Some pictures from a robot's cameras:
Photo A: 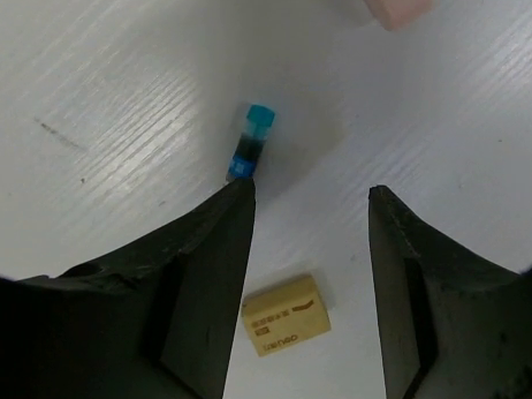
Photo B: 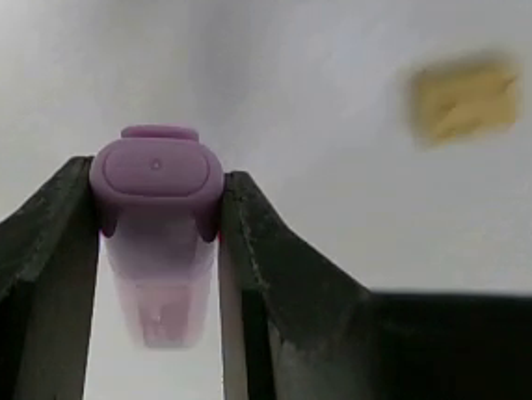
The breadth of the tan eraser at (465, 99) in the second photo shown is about 1.1 in.
